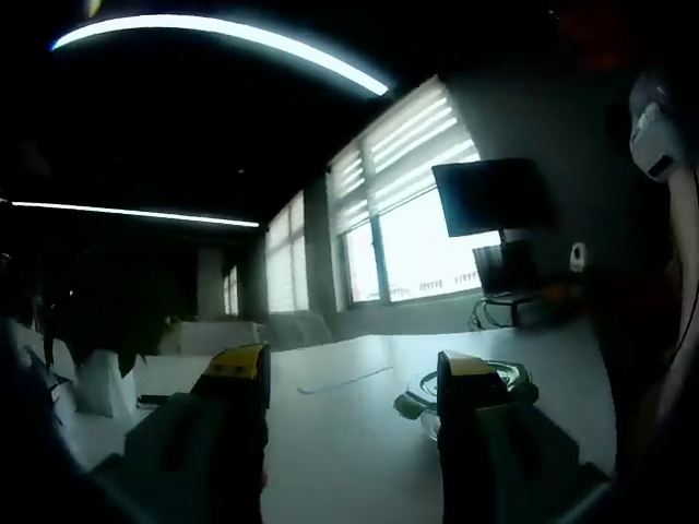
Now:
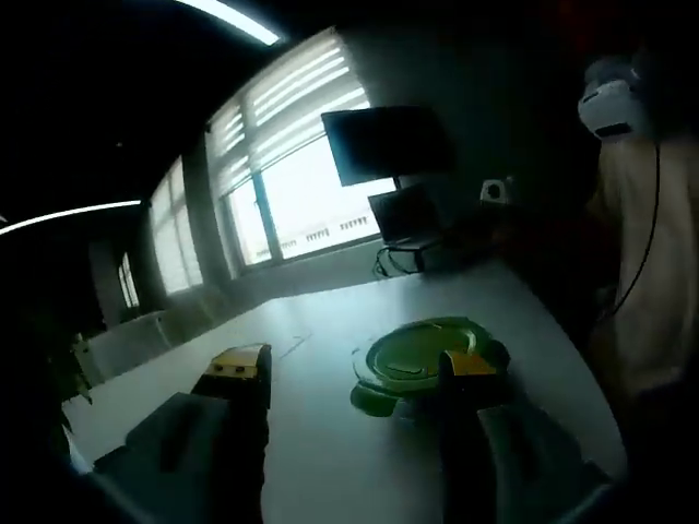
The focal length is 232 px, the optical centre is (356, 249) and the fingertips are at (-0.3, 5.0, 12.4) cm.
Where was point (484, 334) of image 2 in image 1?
[524, 376]
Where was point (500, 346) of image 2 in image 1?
[534, 387]
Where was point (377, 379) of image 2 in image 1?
[424, 394]
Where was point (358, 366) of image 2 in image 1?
[411, 385]
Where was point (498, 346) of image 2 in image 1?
[532, 387]
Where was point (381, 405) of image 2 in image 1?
[416, 412]
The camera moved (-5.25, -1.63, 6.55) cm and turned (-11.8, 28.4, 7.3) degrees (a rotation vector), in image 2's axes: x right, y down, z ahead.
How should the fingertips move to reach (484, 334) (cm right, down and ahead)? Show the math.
In image 1: (524, 376)
Lens distortion: too large to triangulate
Depth ≈ 22.6 cm
Right of the camera ≈ 14.9 cm
Down from the camera ≈ 9.9 cm
Offset = (right, down, depth) - fingertips = (14.9, 9.9, 22.6) - (-0.3, 5.0, 12.4) = (15.2, 4.9, 10.2) cm
Between the fingers? no
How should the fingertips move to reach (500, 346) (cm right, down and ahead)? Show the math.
In image 1: (534, 387)
Lens distortion: too large to triangulate
Depth ≈ 19.8 cm
Right of the camera ≈ 15.6 cm
Down from the camera ≈ 10.5 cm
Offset = (right, down, depth) - fingertips = (15.6, 10.5, 19.8) - (-0.3, 5.0, 12.4) = (15.9, 5.5, 7.4) cm
Between the fingers? no
